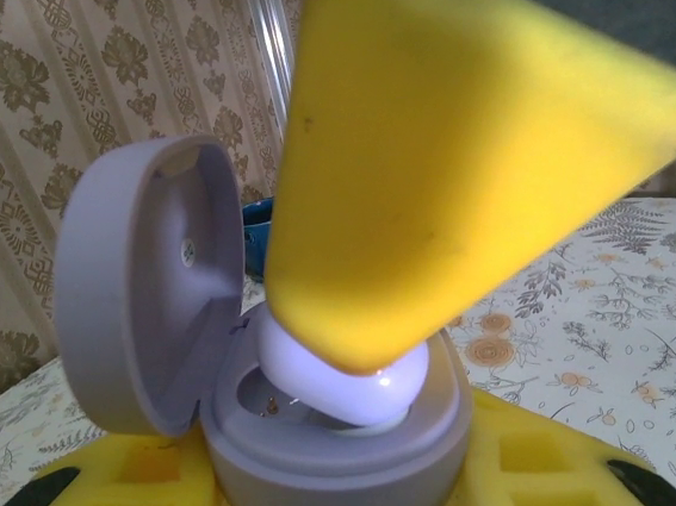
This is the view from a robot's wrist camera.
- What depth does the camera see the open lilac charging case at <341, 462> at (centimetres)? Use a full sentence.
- The open lilac charging case at <341, 462> appears at a camera distance of 5.2 cm.
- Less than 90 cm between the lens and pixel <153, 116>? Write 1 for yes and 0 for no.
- 1
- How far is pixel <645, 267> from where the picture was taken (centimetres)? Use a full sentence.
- From the lens, pixel <645, 267> is about 45.8 cm away.
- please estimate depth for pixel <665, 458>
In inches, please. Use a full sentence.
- The distance from the camera to pixel <665, 458> is 11.1 in.
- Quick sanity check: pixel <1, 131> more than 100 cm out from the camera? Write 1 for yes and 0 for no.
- 0
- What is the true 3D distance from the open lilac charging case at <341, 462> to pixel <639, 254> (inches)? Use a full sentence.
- The Euclidean distance from the open lilac charging case at <341, 462> to pixel <639, 254> measures 21.0 in.
